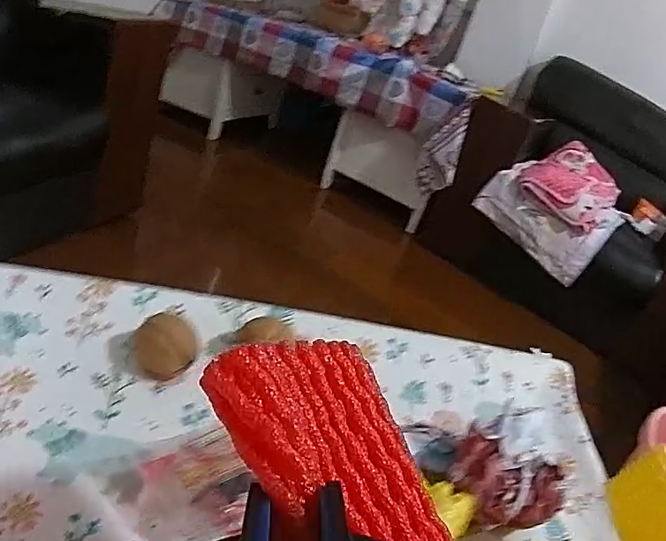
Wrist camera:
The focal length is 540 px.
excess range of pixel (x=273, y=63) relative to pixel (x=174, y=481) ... 1.6m
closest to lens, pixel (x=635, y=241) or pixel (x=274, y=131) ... pixel (x=635, y=241)
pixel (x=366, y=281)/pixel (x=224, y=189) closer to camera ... pixel (x=366, y=281)
